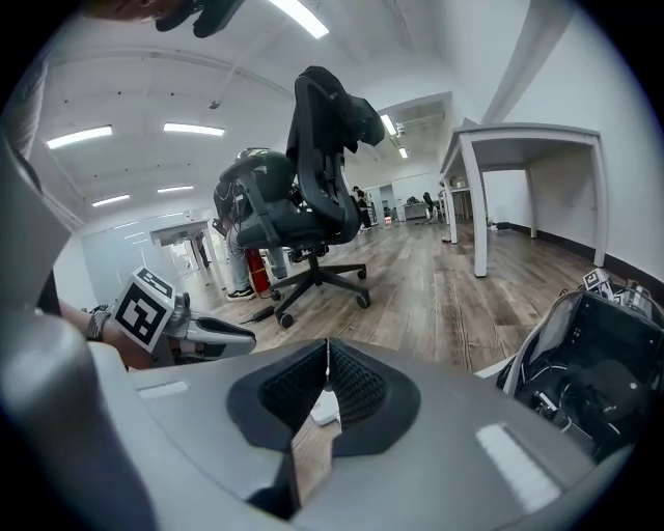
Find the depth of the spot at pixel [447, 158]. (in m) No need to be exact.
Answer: around 0.82 m
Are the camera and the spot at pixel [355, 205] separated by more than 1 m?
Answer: no
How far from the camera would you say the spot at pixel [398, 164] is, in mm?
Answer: around 4686 mm
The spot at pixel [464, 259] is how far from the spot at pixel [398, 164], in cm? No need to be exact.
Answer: around 530 cm
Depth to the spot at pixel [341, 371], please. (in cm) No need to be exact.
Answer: around 9 cm
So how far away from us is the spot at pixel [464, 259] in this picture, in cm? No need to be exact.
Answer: around 90 cm
